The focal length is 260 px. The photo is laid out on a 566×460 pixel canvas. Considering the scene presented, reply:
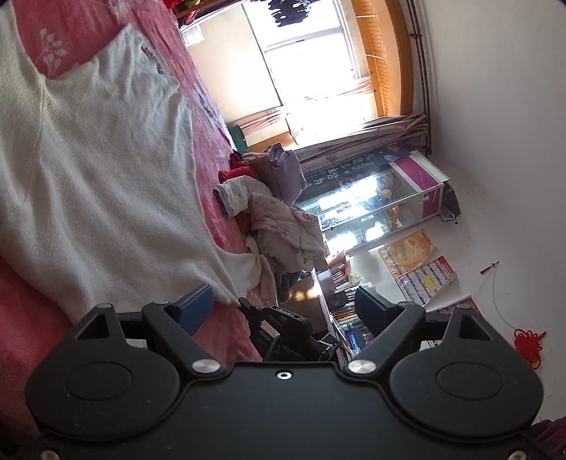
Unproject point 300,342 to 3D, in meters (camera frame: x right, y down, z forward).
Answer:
(0.024, 0.177, 0.386)

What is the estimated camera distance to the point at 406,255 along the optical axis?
2.027 meters

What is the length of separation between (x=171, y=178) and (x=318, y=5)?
369.4cm

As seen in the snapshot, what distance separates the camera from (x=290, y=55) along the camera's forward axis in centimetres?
299.4

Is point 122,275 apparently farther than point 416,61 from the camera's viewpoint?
No

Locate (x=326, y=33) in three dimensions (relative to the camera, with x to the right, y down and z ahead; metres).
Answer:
(0.572, -2.671, 2.863)

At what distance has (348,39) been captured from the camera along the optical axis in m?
2.850

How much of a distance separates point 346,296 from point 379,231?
744 millimetres

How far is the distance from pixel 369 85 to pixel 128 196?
12.662 feet

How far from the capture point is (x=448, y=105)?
6.561 ft

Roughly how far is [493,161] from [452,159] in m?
0.623

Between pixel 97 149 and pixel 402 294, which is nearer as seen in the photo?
pixel 97 149

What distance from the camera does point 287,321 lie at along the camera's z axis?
1.323 ft

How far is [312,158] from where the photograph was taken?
245.2cm

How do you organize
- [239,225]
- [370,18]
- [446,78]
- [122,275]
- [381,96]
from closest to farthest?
[122,275] < [239,225] < [446,78] < [370,18] < [381,96]

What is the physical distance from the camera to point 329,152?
2.437 m

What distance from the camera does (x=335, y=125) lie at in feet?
11.566
